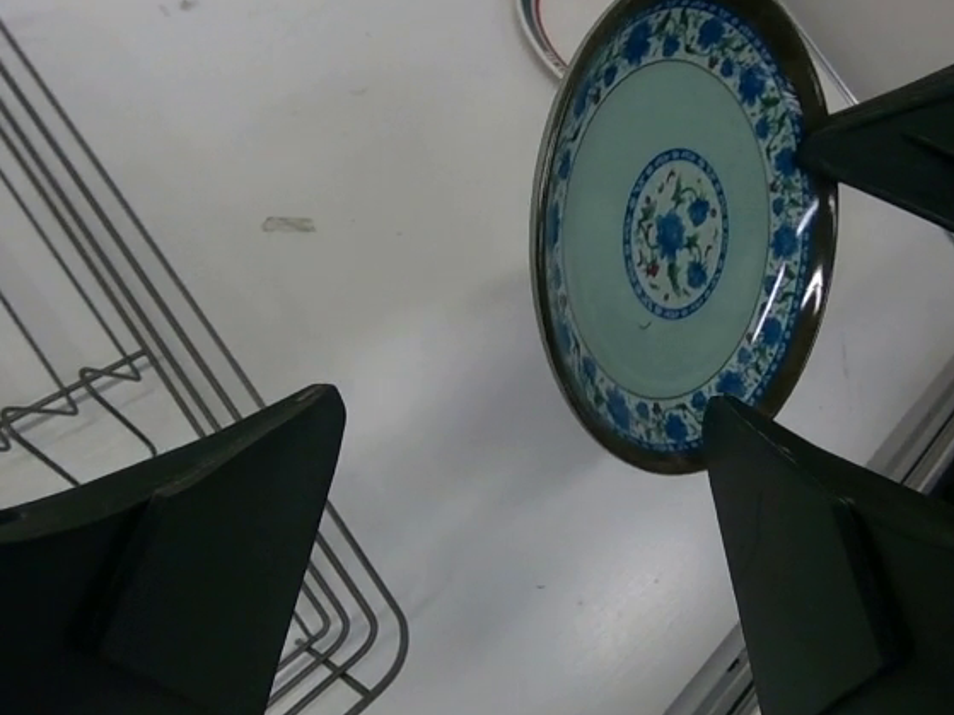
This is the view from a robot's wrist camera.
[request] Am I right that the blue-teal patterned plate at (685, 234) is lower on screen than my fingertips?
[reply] no
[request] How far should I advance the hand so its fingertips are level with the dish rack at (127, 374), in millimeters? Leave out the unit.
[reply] 124
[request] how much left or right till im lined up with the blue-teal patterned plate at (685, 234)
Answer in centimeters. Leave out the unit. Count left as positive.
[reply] -5.1
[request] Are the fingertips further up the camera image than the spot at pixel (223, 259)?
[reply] no
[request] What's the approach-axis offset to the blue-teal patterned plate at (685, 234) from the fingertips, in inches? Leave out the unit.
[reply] 3.3
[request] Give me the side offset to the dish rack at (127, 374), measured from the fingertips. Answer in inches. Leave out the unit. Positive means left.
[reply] 8.7
